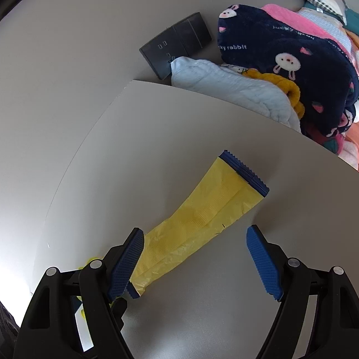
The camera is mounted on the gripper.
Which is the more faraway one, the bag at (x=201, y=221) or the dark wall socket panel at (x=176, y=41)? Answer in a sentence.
From the camera's viewpoint, the farther of the bag at (x=201, y=221) and the dark wall socket panel at (x=176, y=41) is the dark wall socket panel.
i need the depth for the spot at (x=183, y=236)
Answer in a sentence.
The estimated depth of the spot at (x=183, y=236) from the camera is 4.5 in.
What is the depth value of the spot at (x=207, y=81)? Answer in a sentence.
The image puts the spot at (x=207, y=81) at a depth of 10.2 in.
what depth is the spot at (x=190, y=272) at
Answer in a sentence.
The spot at (x=190, y=272) has a depth from the camera of 4.9 in.
